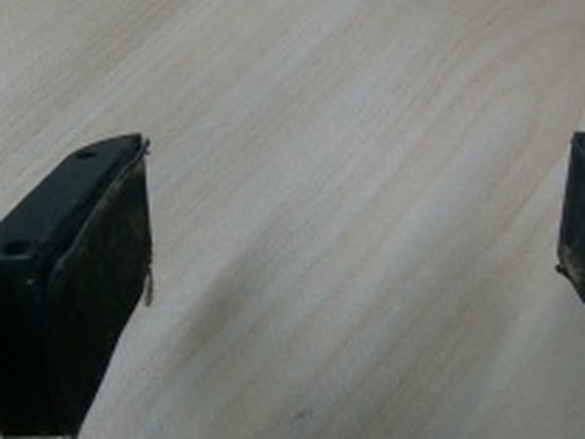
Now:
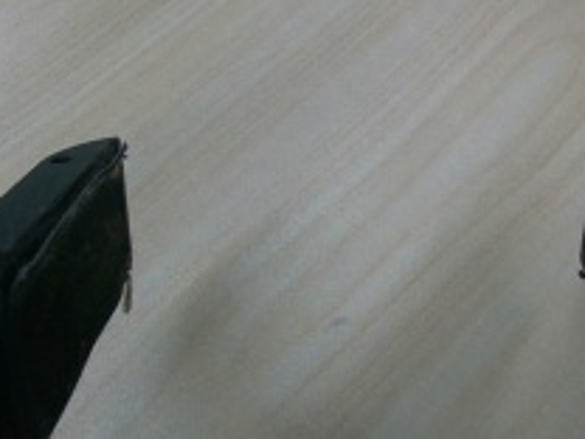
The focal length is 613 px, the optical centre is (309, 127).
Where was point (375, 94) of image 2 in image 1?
[330, 158]
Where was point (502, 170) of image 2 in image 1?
[464, 234]
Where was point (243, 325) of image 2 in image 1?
[202, 424]
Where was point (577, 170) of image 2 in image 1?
[542, 229]
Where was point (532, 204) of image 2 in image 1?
[497, 269]
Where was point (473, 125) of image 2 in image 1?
[433, 186]
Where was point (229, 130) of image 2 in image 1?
[180, 207]
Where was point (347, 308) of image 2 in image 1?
[310, 397]
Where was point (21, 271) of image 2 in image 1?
on the gripper
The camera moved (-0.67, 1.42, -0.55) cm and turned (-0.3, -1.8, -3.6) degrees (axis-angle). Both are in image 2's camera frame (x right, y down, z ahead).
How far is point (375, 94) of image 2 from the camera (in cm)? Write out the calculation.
In image 1: (330, 158)
Lens distortion: small
With the camera's turn undone = (330, 158) rotated by (0.3, 1.8, 3.6) degrees = (347, 157)
Disparity in y = 157 - 94 = 63 px
Pixels from centre = 157 - 127 = 30 px
Depth = (focal length * move down - pixels from centre * move ahead) / disparity = (613 * 1.42 - 30 * (-0.55)) / 63 = (870.46 - (-16.5)) / 63 = 886.96 / 63 = 14.1 cm
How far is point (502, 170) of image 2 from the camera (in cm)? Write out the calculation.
In image 1: (464, 234)
Lens distortion: small
With the camera's turn undone = (464, 234) rotated by (0.3, 1.8, 3.6) degrees = (477, 242)
Disparity in y = 242 - 170 = 72 px
Pixels from centre = 242 - 127 = 115 px
Depth = (focal length * move down - pixels from centre * move ahead) / disparity = (613 * 1.42 - 115 * (-0.55)) / 72 = (870.46 - (-63.25)) / 72 = 933.71 / 72 = 13.0 cm
